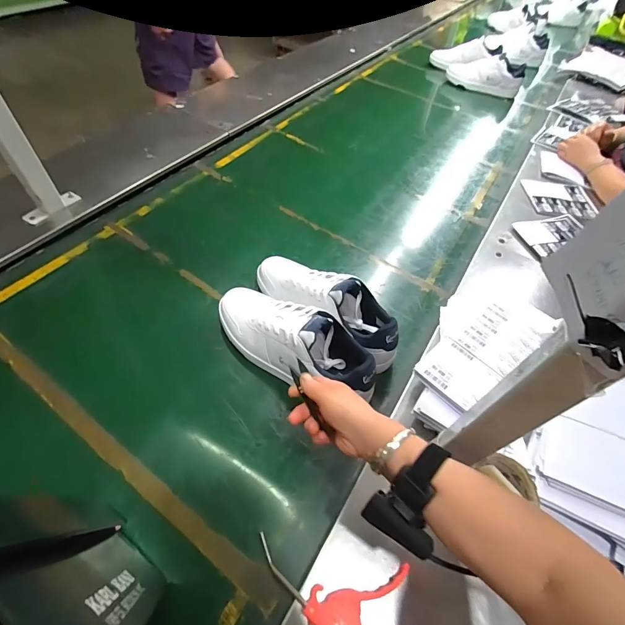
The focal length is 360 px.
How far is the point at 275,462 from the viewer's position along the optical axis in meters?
0.52

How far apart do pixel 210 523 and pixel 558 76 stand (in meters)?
2.04

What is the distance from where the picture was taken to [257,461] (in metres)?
0.52

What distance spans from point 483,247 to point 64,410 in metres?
0.86

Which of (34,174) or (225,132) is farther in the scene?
(225,132)

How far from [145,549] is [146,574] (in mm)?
27

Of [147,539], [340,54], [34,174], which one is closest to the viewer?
[147,539]

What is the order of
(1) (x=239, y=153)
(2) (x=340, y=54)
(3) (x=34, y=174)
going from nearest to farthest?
(3) (x=34, y=174)
(1) (x=239, y=153)
(2) (x=340, y=54)

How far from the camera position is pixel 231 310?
2.003 ft

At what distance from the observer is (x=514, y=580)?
265 mm

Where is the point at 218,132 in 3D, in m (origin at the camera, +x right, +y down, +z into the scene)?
(-0.266, -0.512, 1.015)

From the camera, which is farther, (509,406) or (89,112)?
(89,112)

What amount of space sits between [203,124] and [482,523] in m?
1.11

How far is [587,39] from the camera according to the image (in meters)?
1.81

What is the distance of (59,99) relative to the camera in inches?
82.59

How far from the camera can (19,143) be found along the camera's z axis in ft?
2.11

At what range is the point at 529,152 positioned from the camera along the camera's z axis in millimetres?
1080

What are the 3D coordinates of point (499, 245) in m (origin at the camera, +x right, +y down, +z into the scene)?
(0.426, -0.153, 0.818)

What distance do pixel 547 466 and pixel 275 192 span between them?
2.530ft

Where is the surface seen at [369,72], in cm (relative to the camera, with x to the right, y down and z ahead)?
(21.8, -92.3, 137.7)

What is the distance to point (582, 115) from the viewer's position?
1.24 metres

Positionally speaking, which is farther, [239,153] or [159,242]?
[239,153]

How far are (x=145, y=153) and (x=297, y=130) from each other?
0.45 m
